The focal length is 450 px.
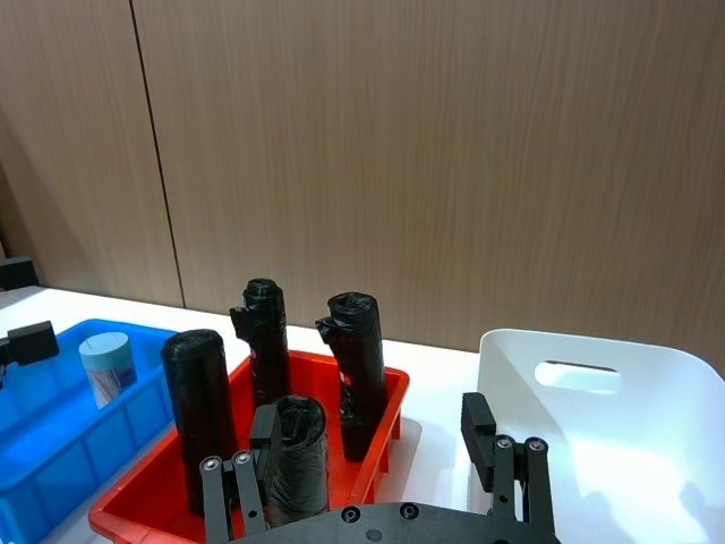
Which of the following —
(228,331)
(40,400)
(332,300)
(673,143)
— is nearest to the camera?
(332,300)

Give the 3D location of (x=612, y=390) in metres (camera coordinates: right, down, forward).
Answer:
(0.243, 0.113, 0.426)

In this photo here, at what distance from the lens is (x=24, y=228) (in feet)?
2.63

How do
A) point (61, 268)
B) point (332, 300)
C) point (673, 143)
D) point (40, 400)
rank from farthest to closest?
point (61, 268)
point (40, 400)
point (673, 143)
point (332, 300)

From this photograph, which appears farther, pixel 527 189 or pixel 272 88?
pixel 272 88

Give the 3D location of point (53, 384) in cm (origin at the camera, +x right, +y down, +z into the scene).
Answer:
(-36.0, 13.2, 51.9)

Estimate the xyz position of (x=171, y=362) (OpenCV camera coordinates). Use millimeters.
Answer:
(-138, 65, 325)

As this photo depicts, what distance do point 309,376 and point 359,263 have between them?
19.9 cm

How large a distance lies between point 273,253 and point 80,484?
14.74 inches

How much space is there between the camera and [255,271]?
0.69 meters

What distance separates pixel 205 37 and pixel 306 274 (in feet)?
1.14

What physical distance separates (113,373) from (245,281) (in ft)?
0.84

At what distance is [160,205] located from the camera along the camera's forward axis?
0.70 m

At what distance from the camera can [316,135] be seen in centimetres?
58.6

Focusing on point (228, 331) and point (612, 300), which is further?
point (228, 331)

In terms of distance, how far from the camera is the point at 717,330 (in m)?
0.52

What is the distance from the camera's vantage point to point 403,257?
0.61 metres

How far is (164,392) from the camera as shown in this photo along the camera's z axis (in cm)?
47.3

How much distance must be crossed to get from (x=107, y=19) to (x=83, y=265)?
1.356 feet

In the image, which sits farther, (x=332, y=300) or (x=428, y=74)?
(x=428, y=74)

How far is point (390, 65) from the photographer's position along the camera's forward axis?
1.730 ft

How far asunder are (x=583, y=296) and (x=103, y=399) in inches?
22.76

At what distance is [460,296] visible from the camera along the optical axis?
1.986ft
